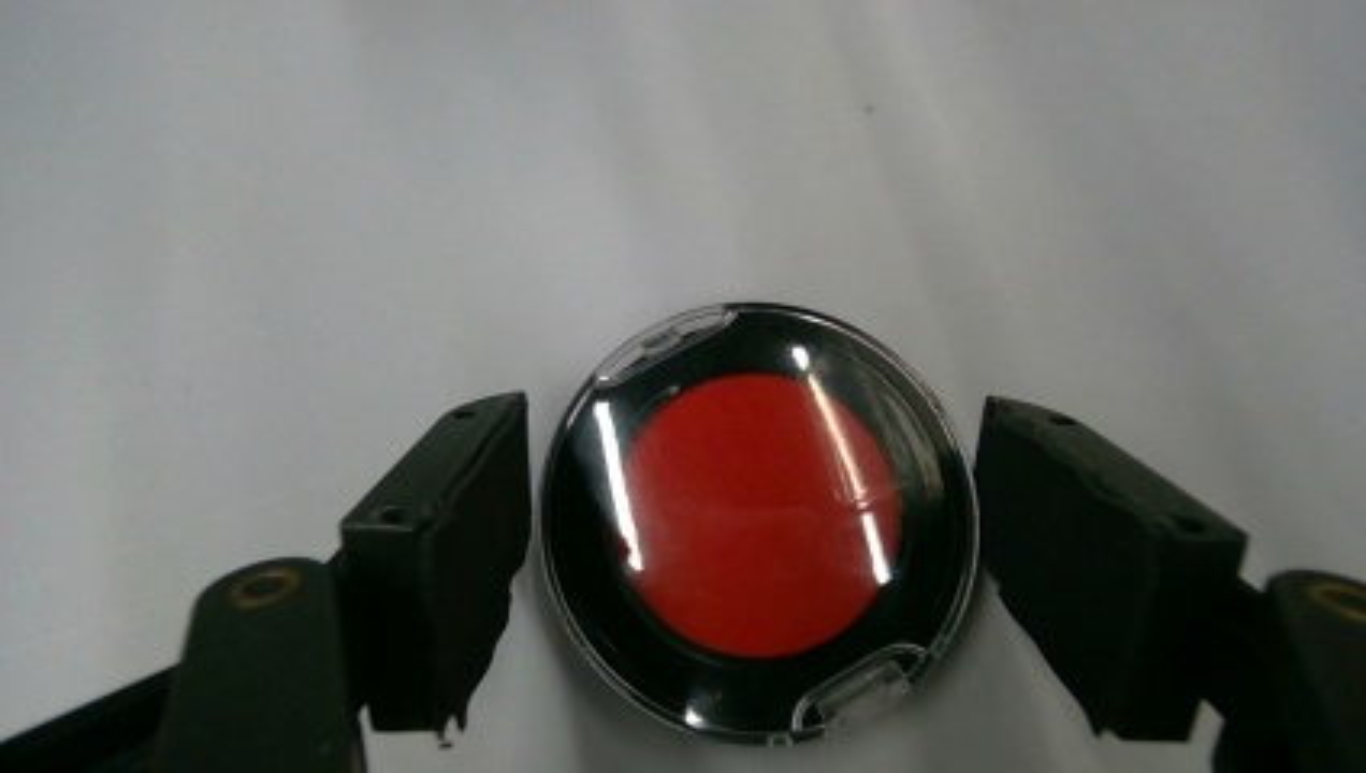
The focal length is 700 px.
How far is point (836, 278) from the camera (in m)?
0.121
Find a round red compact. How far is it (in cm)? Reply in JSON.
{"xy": [761, 507], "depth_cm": 8.4}
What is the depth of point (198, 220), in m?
0.128
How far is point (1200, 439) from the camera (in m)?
0.111
